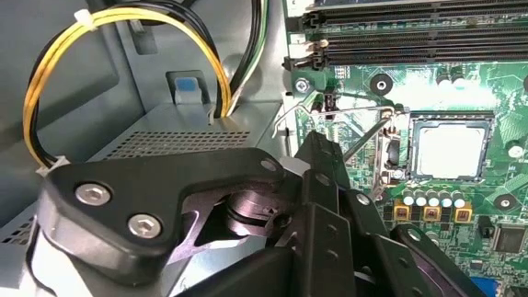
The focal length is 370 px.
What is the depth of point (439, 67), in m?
0.185
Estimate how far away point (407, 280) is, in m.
0.089
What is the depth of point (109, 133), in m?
0.223
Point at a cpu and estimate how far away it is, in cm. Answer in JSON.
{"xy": [451, 148], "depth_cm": 20.2}
